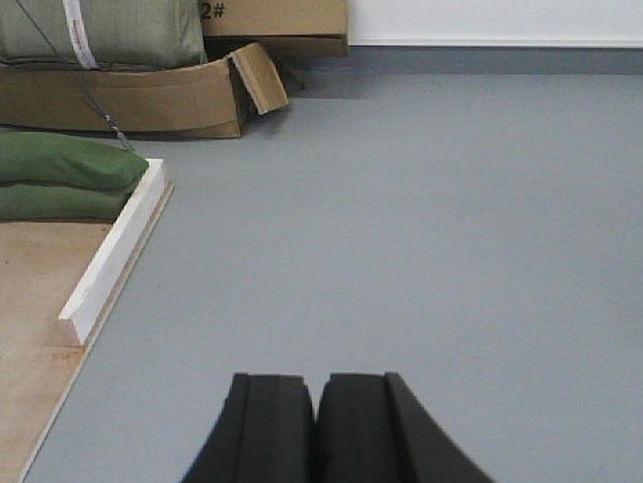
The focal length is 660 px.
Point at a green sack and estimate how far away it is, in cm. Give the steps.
Position in the image: (10, 158)
Endpoints: (46, 183), (50, 134)
Size in pixels = sqrt((50 - 46)^2 + (183 - 134)^2) = 49 px
Physical size ≈ 12.7 cm
Depth = focal length * physical size / size in pixels = 660 * 12.7 / 49 = 171.1 cm
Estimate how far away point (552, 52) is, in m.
2.451
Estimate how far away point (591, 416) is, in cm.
122.6
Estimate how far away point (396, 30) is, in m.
2.455
